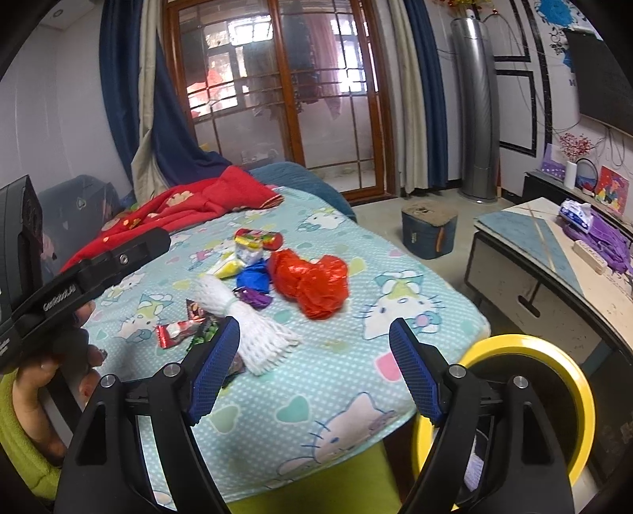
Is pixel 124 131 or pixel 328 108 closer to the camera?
pixel 124 131

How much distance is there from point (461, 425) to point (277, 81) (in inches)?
79.33

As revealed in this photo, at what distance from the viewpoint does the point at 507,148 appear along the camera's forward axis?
5.086ft

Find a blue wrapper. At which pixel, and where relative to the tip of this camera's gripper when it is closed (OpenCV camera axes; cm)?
(253, 279), offset (-8.2, -1.0, 18.8)

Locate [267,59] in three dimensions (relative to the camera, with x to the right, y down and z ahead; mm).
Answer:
(-359, -1519, 1347)

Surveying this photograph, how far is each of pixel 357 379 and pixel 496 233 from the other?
714 mm

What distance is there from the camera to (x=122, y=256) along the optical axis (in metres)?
0.101

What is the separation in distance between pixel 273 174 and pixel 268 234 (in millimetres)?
994

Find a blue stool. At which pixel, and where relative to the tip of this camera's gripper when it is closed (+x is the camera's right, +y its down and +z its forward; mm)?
(429, 233), offset (596, -170, 1028)

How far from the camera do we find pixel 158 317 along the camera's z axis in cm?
29.8

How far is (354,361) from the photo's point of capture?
205 mm

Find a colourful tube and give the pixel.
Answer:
(257, 239)

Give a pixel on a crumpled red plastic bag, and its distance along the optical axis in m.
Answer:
(313,281), 0.246 m

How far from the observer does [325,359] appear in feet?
0.698

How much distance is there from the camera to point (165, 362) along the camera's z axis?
0.228 m

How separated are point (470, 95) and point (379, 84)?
82.8cm

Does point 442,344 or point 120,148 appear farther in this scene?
point 120,148

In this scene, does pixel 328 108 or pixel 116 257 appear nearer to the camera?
pixel 116 257

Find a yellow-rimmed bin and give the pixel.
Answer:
[559, 394]

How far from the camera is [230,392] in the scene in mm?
192

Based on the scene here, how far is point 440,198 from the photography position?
1950 mm

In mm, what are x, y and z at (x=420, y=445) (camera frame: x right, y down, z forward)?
(103, 181, 167)
